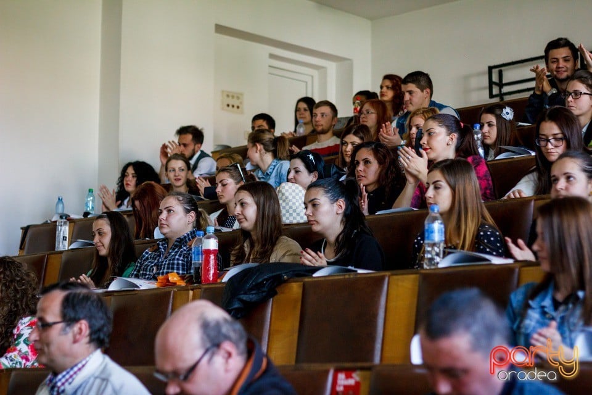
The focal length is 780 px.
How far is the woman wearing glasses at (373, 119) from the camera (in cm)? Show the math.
Endpoints: (373, 99), (375, 140)
Physical span ≈ 28.1 cm
Span in pixels = √((375 − 373)² + (140 − 99)²) = 41 px
Distance = focal length × physical span ÷ span in pixels = 780 × 28.1 ÷ 41 = 534.6 cm
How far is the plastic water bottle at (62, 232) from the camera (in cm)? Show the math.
Endpoints: (63, 213), (61, 250)
Physical span ≈ 23.4 cm
Span in pixels = √((63 − 61)² + (250 − 213)²) = 37 px
Distance = focal length × physical span ÷ span in pixels = 780 × 23.4 ÷ 37 = 493.3 cm
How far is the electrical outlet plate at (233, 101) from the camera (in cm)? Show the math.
Endpoints: (232, 91), (232, 112)
Physical span ≈ 19.3 cm
Span in pixels = 112 − 91 = 21 px
Distance = focal length × physical span ÷ span in pixels = 780 × 19.3 ÷ 21 = 716.9 cm
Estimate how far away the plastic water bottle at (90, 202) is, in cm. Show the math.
Endpoints: (90, 188), (89, 214)
Physical span ≈ 20.0 cm
Span in pixels = √((90 − 89)² + (214 − 188)²) = 26 px
Distance = focal length × physical span ÷ span in pixels = 780 × 20.0 ÷ 26 = 600.0 cm
